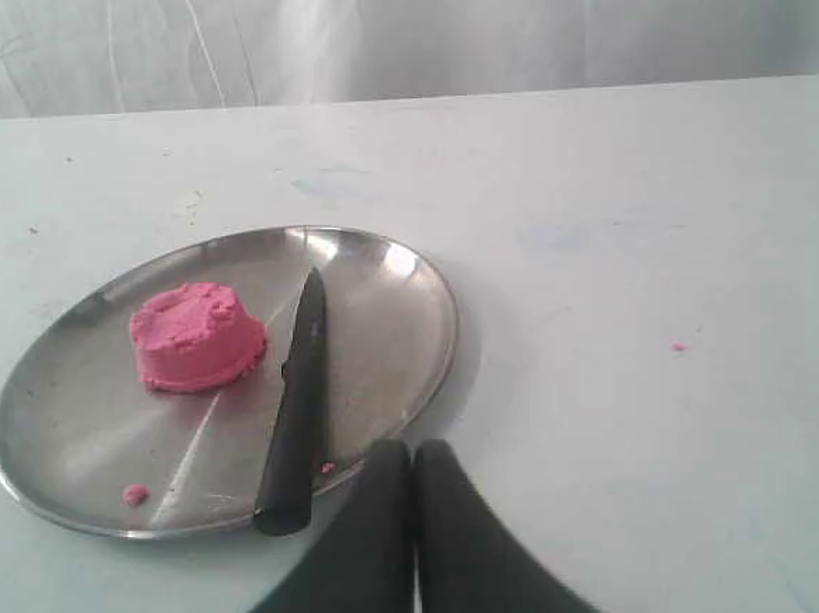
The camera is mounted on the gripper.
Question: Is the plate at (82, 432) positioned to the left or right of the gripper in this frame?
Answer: left

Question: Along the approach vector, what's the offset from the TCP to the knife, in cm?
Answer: 17.6

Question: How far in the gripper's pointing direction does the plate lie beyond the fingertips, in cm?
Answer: 22.0

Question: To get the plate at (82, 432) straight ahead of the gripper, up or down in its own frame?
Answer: down

